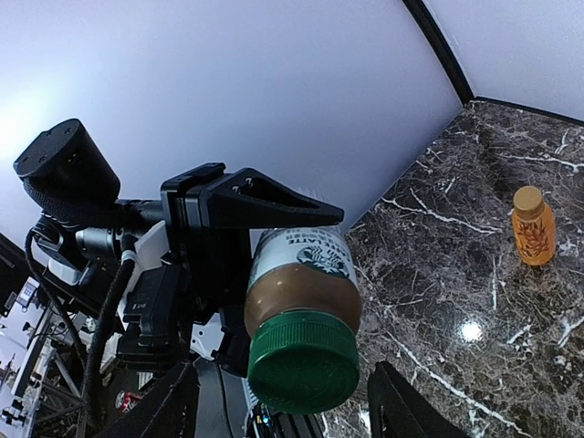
[INFO] larger camera distance the cap at (303,362) or point (333,224): point (333,224)
[INFO] point (293,167) depth value: 0.639 m
[INFO] nearer of point (255,398) and point (380,169): point (255,398)
[INFO] d(the cap at (303,362), point (139,59)): 0.565 m
